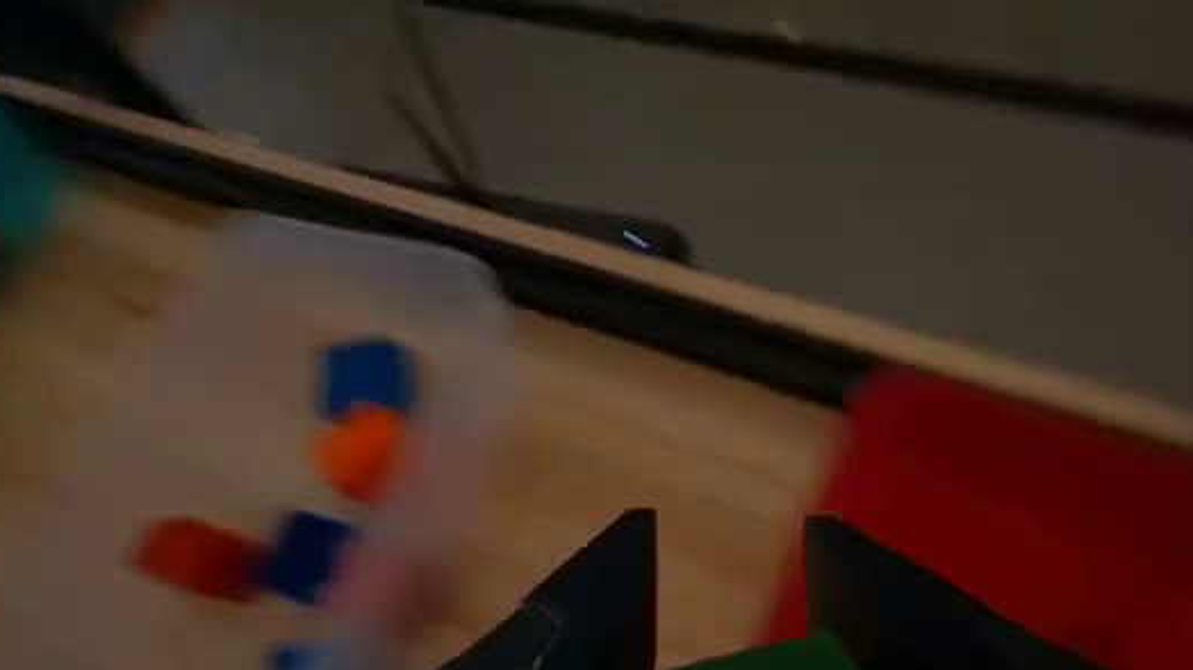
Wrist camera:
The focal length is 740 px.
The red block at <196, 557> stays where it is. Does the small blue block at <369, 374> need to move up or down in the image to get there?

Down.

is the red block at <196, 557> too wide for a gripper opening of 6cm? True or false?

False.

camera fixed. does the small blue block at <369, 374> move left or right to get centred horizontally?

Right.

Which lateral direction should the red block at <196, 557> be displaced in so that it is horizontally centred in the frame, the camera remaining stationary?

Right.

